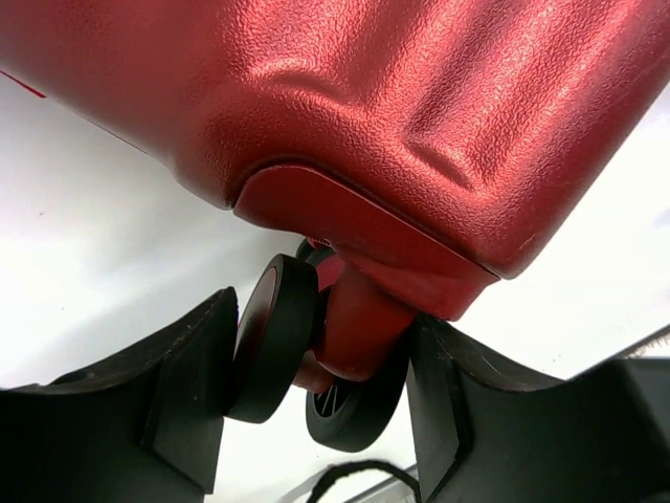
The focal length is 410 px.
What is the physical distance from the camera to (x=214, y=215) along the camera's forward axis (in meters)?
0.30

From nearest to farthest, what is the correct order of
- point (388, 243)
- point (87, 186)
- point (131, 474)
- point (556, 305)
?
1. point (131, 474)
2. point (388, 243)
3. point (87, 186)
4. point (556, 305)

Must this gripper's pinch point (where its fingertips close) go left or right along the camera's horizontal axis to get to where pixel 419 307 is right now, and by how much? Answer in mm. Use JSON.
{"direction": "right", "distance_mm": 29}

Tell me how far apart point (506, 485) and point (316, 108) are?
7.9 cm

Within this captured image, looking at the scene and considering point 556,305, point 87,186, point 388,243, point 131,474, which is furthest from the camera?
point 556,305

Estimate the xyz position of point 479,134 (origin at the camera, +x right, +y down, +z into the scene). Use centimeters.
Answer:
(3.2, -2.6, 9.2)

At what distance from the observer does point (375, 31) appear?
0.09m

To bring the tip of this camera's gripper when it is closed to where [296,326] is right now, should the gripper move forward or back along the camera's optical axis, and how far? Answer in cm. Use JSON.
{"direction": "back", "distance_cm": 3.1}

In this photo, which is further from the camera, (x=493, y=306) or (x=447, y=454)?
(x=493, y=306)

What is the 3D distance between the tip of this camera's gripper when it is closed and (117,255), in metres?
0.22

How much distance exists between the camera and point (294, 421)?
13.83 inches

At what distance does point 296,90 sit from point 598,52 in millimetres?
65

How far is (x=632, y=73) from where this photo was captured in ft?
0.29

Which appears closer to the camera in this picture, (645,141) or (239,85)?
(239,85)

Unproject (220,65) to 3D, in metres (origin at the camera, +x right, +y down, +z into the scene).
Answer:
(-0.026, -0.040, 0.088)

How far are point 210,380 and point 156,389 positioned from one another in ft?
0.11

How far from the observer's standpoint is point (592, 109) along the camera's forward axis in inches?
3.58

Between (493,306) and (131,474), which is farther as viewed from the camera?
(493,306)

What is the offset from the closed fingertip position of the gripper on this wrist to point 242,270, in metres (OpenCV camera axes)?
(-0.067, -0.004, 0.166)

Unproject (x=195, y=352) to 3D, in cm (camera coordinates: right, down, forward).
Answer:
(-3.6, 2.6, 10.4)

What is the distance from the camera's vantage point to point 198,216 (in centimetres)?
30.2

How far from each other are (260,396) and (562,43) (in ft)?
0.38

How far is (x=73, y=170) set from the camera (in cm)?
28.7

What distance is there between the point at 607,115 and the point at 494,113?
0.03m

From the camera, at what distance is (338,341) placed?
0.12m

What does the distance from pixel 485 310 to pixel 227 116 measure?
0.30 metres

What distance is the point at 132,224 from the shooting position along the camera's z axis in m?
0.30
